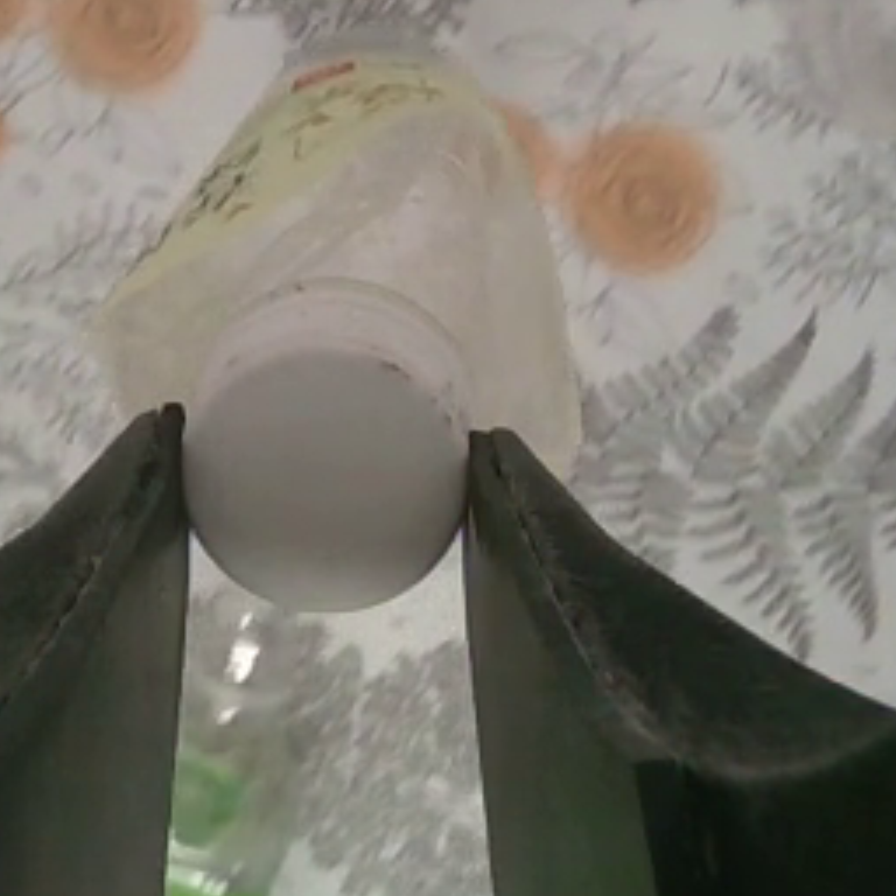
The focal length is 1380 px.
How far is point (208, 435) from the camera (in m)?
0.140
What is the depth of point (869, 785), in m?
0.044
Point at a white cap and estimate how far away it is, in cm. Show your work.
Position in the image: (327, 432)
Endpoints: (327, 285), (327, 610)
Span in the image = 610 − 285 = 325 px
Real span ≈ 3.4 cm
Depth = focal length × real span ÷ span in the image = 1380 × 3.4 ÷ 325 = 14.4 cm
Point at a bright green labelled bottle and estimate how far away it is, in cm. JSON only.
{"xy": [225, 817], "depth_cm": 38.8}
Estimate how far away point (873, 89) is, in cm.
32.8
